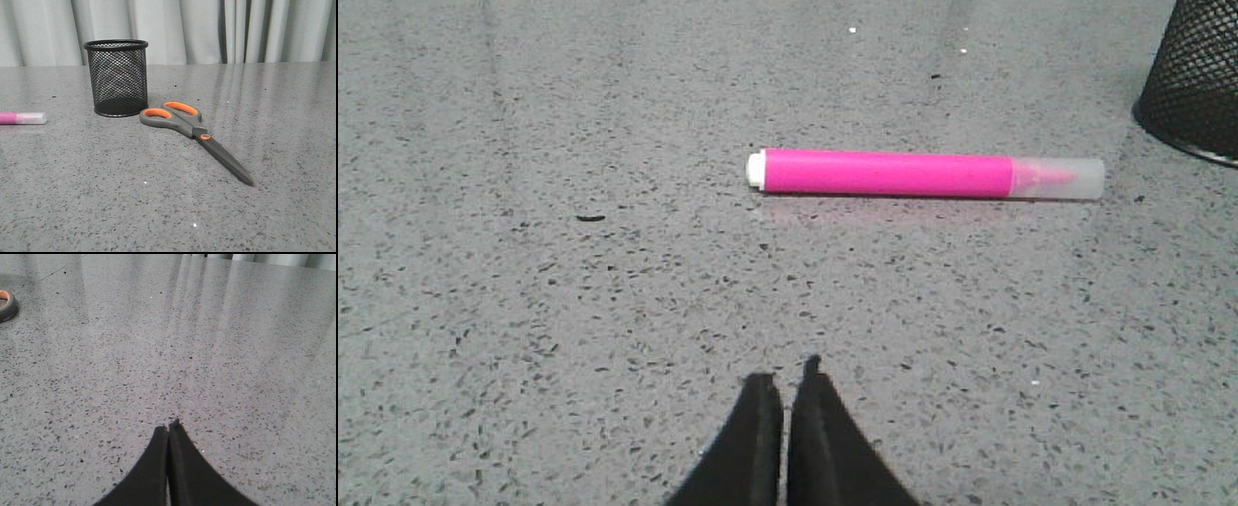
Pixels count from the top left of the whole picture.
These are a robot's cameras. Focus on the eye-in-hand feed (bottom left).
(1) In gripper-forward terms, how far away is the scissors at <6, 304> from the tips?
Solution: 203mm.
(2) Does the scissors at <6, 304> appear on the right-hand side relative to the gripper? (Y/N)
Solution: N.
